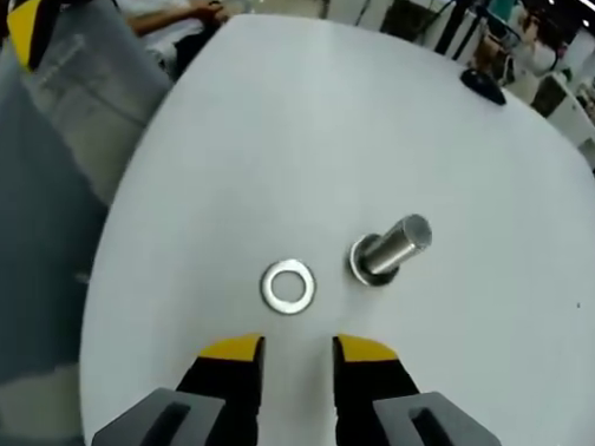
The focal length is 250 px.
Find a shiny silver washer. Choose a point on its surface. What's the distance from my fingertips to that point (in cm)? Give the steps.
Where the fingertips would meet: pixel (297, 342), depth ≈ 12.5 cm
Shiny silver washer: pixel (289, 264), depth ≈ 16.3 cm
Forward = object depth − fingertip depth = 16.3 − 12.5 = 3.8 cm
Right of the fingertips ≈ -0.4 cm
Down from the fingertips ≈ -3.7 cm
Distance = √(forward² + right² + down²) = √(3.8² + (-0.4)² + (-3.7)²) = 5.3 cm
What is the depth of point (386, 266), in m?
0.136
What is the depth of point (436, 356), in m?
0.143
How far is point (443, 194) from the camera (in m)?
0.198
